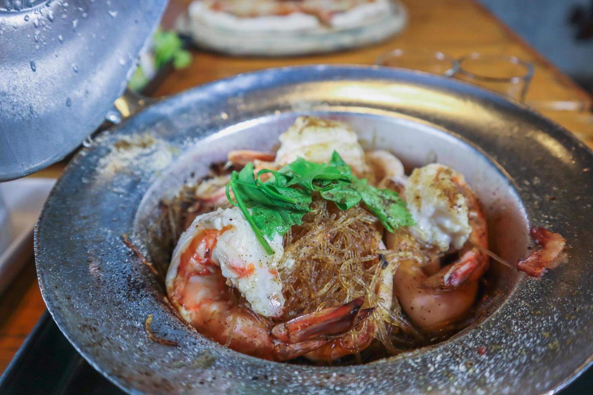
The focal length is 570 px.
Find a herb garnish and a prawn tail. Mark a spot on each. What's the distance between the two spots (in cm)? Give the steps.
Herb garnish: at (297, 192), depth ≈ 26.3 cm
Prawn tail: at (322, 323), depth ≈ 22.1 cm
Gap across the image ≈ 5.2 cm
Depth gap = 26.3 − 22.1 = 4.2 cm
Total distance = √(gap across the image² + depth gap²) = √(5.2² + 4.2²) = 6.7 cm
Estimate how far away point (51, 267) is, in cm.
23.2
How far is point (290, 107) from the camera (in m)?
0.341
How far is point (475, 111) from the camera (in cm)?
32.5
